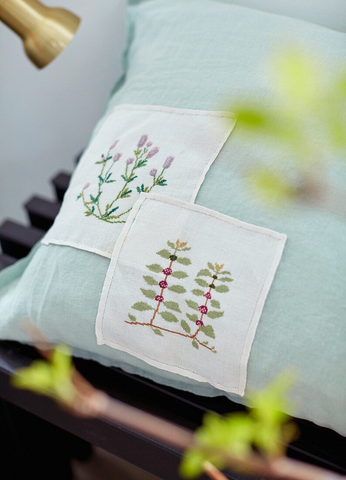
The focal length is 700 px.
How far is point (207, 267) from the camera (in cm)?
69.9
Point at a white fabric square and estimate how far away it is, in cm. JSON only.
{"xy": [188, 289], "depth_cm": 70.4}
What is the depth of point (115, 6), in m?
1.043
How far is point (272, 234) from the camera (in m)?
0.696
